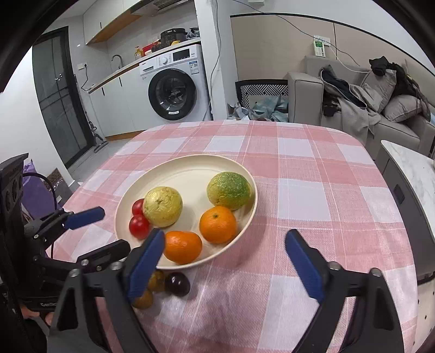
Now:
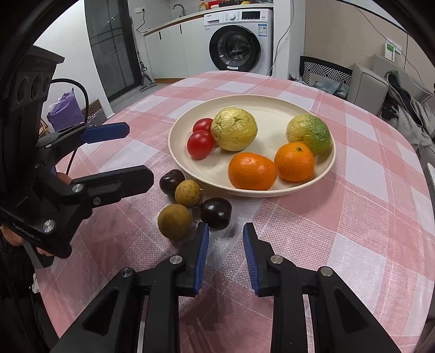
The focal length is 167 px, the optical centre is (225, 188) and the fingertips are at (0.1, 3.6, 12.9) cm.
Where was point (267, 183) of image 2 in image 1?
[193, 255]
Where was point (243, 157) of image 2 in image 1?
[168, 237]
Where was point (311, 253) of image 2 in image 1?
[250, 300]
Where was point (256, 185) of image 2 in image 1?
[183, 260]
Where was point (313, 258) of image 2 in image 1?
[252, 304]
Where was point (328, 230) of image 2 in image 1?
[263, 274]
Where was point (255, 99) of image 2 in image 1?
[184, 161]
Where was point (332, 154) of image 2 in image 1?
[254, 202]
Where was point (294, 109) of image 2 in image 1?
[219, 161]
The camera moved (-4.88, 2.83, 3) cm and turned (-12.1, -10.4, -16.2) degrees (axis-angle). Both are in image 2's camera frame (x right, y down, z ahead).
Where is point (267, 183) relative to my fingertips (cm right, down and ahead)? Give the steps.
Match in image 1: (193, 255)
Lens distortion: too large to triangulate
Depth by eye ≈ 12.6 cm
Right of the camera = (x − centre x) × depth / focal length = (267 − 225) × 12.6 / 167 = 3.2 cm
Down from the camera = (y − centre y) × depth / focal length = (183 − 188) × 12.6 / 167 = -0.4 cm
Offset = (right, down, depth) − fingertips = (3.2, -0.4, 12.6) − (0.1, 3.6, 12.9) = (3.1, -4.0, -0.3) cm
Between the fingers? no
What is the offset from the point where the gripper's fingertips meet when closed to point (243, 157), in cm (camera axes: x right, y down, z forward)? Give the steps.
Match in image 1: (168, 237)
Lens distortion: too large to triangulate
Depth by eye ≈ 12.8 cm
Right of the camera = (x − centre x) × depth / focal length = (243 − 225) × 12.8 / 167 = 1.4 cm
Down from the camera = (y − centre y) × depth / focal length = (157 − 188) × 12.8 / 167 = -2.4 cm
Offset = (right, down, depth) − fingertips = (1.4, -2.4, 12.8) − (0.1, 3.6, 12.9) = (1.3, -6.0, -0.1) cm
Between the fingers? no
